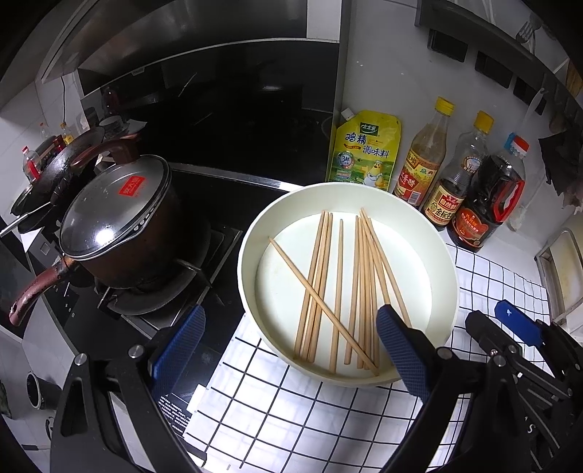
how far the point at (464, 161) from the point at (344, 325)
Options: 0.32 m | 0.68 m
0.32 m
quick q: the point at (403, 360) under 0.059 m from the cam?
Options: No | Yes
No
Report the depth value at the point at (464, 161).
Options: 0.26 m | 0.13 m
0.26 m
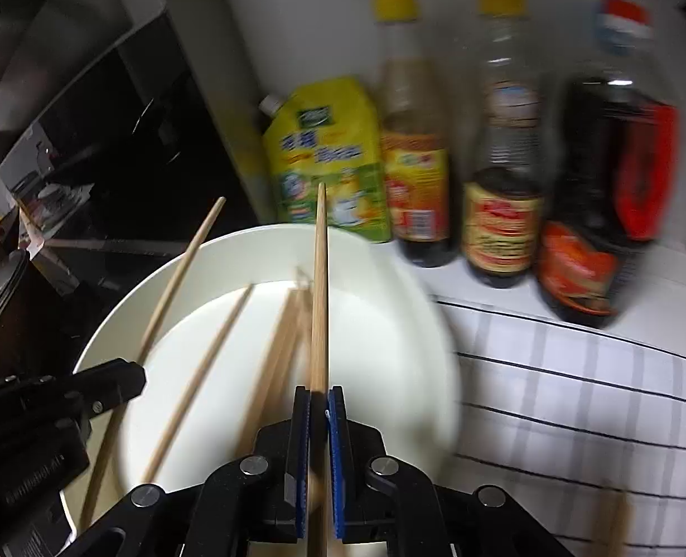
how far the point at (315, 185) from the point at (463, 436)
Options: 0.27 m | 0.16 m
0.27 m
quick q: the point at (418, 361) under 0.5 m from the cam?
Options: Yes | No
Yes
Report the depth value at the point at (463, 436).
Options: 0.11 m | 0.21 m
0.21 m
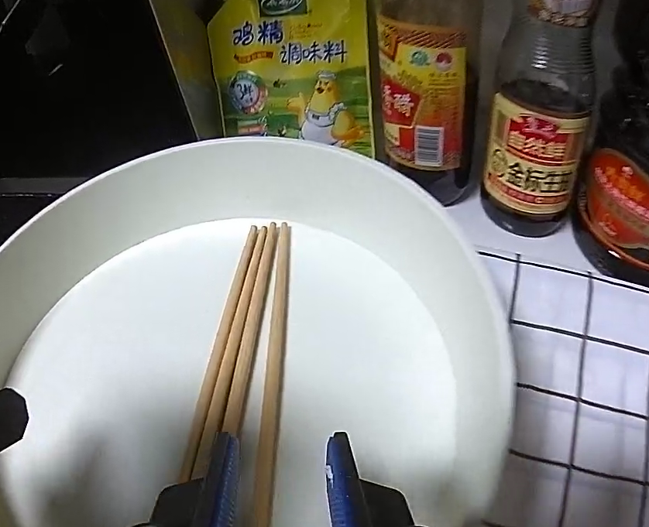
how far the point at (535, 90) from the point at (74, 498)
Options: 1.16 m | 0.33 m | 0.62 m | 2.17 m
0.33 m
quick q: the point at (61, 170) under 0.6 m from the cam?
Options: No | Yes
Yes
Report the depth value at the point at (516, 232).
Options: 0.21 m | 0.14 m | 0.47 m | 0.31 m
0.31 m
